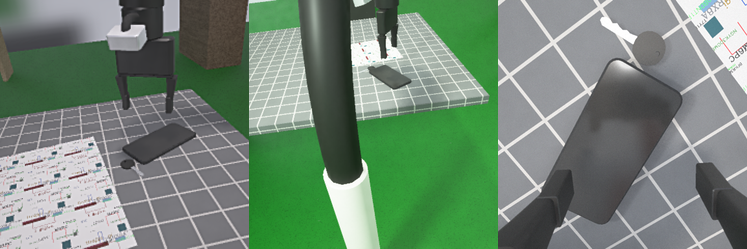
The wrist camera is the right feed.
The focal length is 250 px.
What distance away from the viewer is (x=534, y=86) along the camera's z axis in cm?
21.5

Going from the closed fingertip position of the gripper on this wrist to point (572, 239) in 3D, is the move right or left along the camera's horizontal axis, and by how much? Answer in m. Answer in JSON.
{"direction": "left", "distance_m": 0.059}

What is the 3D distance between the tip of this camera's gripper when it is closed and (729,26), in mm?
147

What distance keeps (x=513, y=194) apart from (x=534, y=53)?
13.7 cm

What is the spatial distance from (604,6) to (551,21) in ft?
0.15

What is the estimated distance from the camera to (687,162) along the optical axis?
0.23m

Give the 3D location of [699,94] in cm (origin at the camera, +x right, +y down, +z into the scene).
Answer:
(6.7, -2.6, 21.3)

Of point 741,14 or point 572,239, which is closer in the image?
point 741,14

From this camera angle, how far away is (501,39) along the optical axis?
20.5cm

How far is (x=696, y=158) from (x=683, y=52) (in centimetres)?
9.7

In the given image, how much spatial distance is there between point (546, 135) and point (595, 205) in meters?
0.08

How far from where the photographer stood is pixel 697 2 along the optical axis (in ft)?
0.64

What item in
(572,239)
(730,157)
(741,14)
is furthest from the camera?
(572,239)

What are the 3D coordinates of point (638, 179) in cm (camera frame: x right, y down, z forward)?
(1.5, 5.3, 23.5)

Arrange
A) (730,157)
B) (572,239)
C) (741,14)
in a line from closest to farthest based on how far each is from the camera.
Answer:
(741,14), (730,157), (572,239)

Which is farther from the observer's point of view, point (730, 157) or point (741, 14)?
point (730, 157)

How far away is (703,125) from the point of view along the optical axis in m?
0.22

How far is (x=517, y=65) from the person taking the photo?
210 millimetres

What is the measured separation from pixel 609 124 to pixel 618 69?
47mm

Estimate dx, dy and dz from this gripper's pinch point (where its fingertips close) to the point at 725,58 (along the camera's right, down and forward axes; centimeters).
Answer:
(7.9, -8.9, 5.4)

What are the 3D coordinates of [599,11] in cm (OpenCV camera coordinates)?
(-1.8, -9.1, 19.8)

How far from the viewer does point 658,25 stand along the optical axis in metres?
0.20

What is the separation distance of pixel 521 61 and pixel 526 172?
10.2 cm

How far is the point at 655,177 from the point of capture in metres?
0.23

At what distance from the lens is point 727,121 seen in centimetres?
21.9
